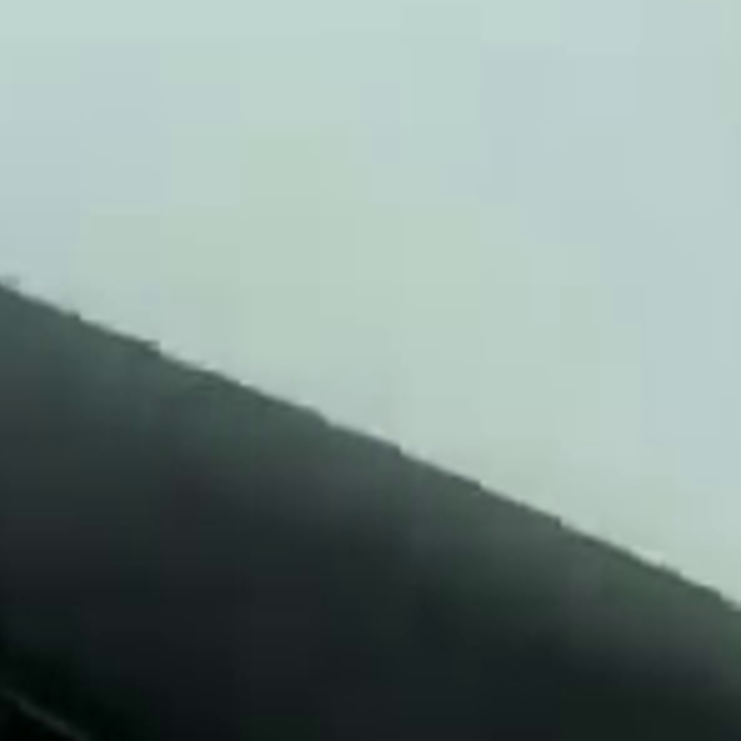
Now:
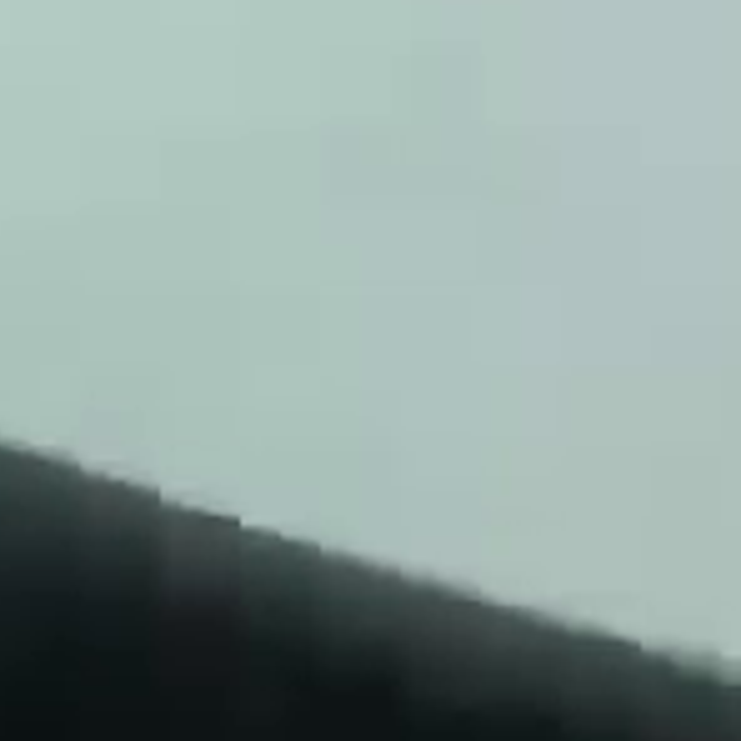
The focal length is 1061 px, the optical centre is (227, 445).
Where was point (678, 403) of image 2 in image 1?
out of view
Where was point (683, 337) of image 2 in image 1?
out of view
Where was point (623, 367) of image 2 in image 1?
out of view
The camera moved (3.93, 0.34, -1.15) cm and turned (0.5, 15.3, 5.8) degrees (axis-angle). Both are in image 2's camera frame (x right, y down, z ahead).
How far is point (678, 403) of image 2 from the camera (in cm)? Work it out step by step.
Match in image 1: out of view, so can't triangulate
Depth ≈ 33.7 cm
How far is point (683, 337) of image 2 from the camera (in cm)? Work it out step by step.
Match in image 1: out of view, so can't triangulate
Depth ≈ 33.0 cm
